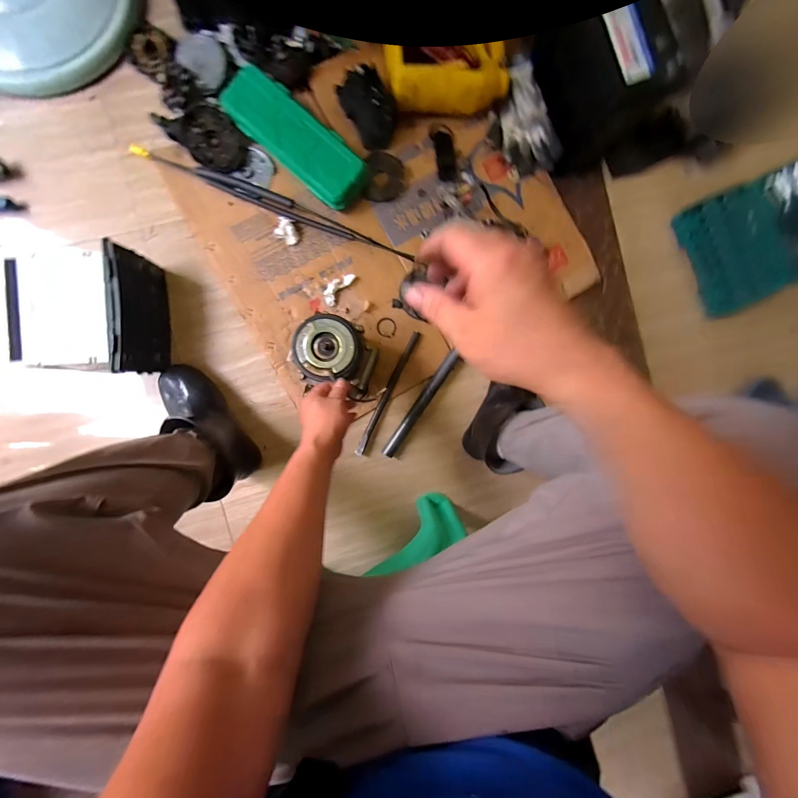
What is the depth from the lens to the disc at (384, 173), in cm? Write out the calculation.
Edges: (382, 150), (382, 202)
Actual size parallel to the image plane ≈ 10.2 cm
Size in the image = 202 − 150 = 52 px
Focal length ≈ 350 px
Depth = focal length × actual size / size in the image = 350 × 10.2 / 52 = 68.7 cm
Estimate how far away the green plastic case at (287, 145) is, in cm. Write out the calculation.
Edges: (230, 81), (357, 194)
Actual size parallel to the image plane ≈ 31.1 cm
Size in the image = √((357 − 230)² + (194 − 81)²) = 170 px
Depth = focal length × actual size / size in the image = 350 × 31.1 / 170 = 64.0 cm
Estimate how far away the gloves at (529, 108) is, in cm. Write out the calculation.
Edges: (514, 57), (553, 168)
Actual size parallel to the image plane ≈ 22.9 cm
Size in the image = √((553 − 514)² + (168 − 57)²) = 118 px
Depth = focal length × actual size / size in the image = 350 × 22.9 / 118 = 67.9 cm
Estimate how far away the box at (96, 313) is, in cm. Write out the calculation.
Edges: (0, 313), (170, 313)
Actual size parallel to the image plane ≈ 29.2 cm
Size in the image = 170 − 0 = 170 px
Depth = focal length × actual size / size in the image = 350 × 29.2 / 170 = 60.1 cm
